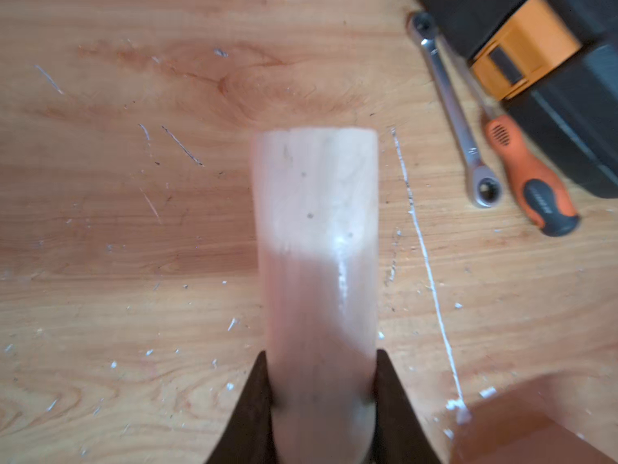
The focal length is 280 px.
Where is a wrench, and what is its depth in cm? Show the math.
Location: (485, 190)
Opposite edges: (418, 12), (491, 206)
Apparent size = sqrt((491 - 418)^2 + (206 - 12)^2) = 207 px
Physical size ≈ 14.2 cm
Depth = focal length * physical size / apparent size = 280 * 14.2 / 207 = 19.2 cm
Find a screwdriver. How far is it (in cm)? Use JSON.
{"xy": [540, 192], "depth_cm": 17.6}
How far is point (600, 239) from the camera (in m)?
0.201
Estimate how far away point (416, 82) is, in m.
0.200
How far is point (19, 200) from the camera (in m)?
0.157
